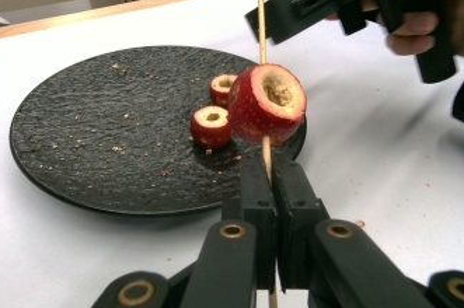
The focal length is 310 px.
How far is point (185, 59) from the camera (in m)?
0.295
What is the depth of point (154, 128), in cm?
23.0
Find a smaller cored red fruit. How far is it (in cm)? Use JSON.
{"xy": [209, 126], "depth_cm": 20.6}
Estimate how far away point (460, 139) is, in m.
0.265
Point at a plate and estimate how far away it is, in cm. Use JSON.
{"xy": [105, 151], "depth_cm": 20.4}
